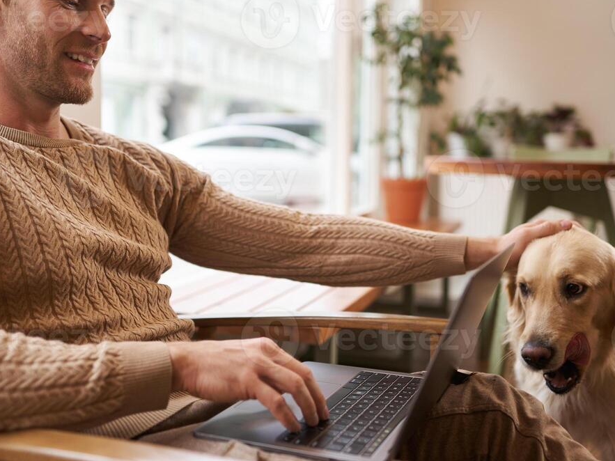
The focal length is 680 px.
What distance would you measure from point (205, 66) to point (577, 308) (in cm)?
184

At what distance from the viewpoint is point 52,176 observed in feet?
3.75

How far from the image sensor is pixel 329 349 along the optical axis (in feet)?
7.03

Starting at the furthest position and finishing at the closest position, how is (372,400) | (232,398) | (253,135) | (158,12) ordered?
(253,135) > (158,12) > (372,400) > (232,398)

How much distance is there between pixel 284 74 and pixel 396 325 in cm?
233

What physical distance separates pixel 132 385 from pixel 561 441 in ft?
2.17

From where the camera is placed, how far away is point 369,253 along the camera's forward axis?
1.46 m

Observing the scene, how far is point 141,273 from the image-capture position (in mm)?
1239

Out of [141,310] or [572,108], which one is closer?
[141,310]

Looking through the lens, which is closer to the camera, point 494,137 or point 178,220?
point 178,220

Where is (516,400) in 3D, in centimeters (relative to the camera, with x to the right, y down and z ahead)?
(34, 28, 112)

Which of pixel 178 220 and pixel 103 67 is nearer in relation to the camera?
pixel 178 220

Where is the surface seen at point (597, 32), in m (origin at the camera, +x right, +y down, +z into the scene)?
(2.21, -1.51, 5.11)

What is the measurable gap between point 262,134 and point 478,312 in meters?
2.26

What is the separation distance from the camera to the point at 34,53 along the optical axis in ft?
3.77

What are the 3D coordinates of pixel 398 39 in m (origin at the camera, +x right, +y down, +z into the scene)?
(0.51, -1.06, 3.75)

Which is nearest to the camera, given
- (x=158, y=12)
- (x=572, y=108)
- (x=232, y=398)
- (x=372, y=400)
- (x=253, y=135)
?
(x=232, y=398)

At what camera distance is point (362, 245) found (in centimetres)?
147

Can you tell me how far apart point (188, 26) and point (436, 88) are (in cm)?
184

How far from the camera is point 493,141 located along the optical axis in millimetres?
5365

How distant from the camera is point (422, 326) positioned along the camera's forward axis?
1.31m

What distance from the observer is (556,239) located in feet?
4.75

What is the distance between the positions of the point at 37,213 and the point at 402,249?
742 mm
